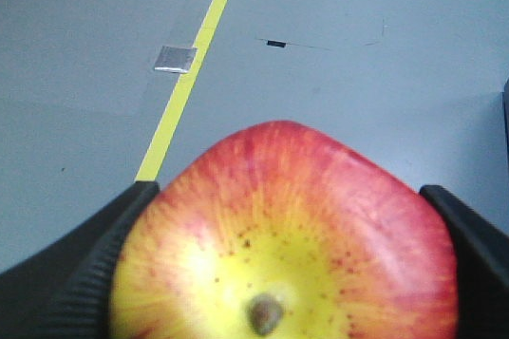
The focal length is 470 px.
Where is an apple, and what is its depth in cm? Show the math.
Location: (284, 238)
Edge pixels: (130, 232), (447, 232)
Size in pixels = 447 - 130 = 317 px
Real size ~ 6.7 cm
Depth = focal length * real size / size in pixels = 470 * 6.7 / 317 = 9.9 cm
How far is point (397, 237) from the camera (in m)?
0.094
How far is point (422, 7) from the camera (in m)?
1.684
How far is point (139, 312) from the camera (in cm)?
8.9
